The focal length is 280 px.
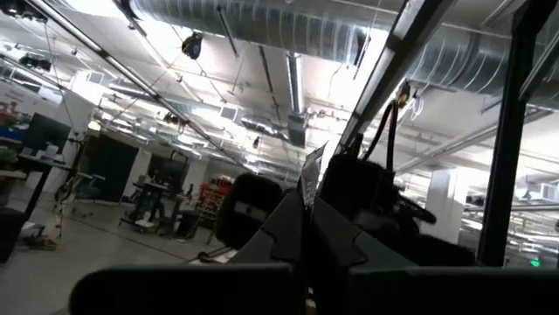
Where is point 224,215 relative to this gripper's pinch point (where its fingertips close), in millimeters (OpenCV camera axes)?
(-62, 32, 149)

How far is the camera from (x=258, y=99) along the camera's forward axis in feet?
15.254

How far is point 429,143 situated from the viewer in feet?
13.197

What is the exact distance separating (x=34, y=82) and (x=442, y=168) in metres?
6.681

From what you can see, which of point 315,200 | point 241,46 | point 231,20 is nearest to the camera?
point 315,200

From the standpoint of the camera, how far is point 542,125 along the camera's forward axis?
9.485 feet

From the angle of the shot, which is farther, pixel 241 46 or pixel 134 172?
pixel 134 172

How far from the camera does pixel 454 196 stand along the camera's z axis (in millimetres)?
4136

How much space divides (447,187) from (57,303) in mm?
4890

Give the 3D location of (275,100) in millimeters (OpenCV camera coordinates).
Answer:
(-98, -944, 4504)

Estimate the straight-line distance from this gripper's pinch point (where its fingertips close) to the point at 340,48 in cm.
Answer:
235.7

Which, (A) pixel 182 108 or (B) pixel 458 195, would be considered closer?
(B) pixel 458 195

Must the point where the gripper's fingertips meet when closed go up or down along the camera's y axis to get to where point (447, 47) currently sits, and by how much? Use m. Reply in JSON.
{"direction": "up", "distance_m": 0.786}

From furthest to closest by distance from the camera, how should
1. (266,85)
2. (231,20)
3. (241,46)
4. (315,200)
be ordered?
(266,85) → (241,46) → (231,20) → (315,200)

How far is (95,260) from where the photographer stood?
3.457m

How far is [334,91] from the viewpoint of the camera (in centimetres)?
369.9

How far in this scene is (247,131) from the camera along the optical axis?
5525 millimetres

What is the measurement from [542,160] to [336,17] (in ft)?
10.629

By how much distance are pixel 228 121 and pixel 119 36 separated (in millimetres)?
2199

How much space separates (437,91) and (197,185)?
427.8 centimetres

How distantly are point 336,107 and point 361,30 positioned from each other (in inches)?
81.61

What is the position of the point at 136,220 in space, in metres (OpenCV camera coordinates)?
(-2.702, 1.140, 5.235)

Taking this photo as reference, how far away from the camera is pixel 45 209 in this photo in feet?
14.050

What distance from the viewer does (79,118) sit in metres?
4.685

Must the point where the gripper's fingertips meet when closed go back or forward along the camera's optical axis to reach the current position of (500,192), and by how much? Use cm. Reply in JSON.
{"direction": "forward", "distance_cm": 46.7}

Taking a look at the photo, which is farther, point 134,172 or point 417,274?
point 134,172

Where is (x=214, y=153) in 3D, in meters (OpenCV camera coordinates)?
(-1.337, -0.121, 5.623)
